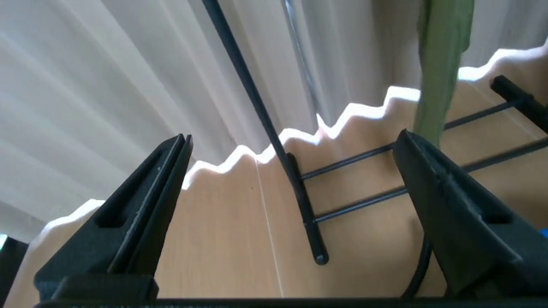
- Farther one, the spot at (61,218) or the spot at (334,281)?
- the spot at (61,218)
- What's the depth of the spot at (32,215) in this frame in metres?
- 1.016 m
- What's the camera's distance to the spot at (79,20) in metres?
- 0.566 m
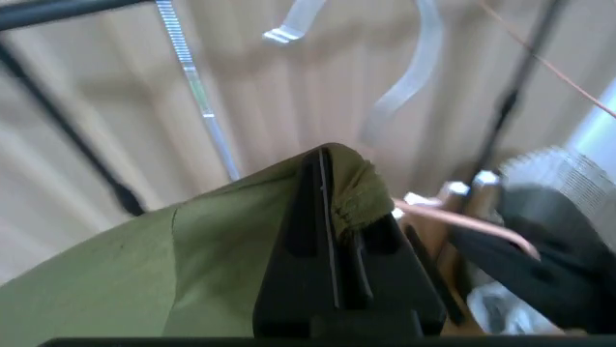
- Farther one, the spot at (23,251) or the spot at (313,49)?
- the spot at (23,251)
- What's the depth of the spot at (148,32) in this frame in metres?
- 0.490 m
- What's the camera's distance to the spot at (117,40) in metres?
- 0.491 m
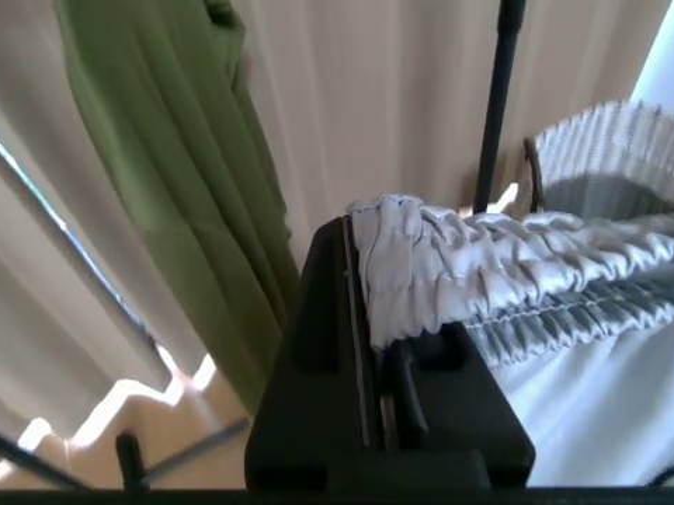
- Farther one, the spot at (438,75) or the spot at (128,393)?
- the spot at (128,393)
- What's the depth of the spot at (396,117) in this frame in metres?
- 0.763 m
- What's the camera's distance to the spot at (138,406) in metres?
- 0.957 m
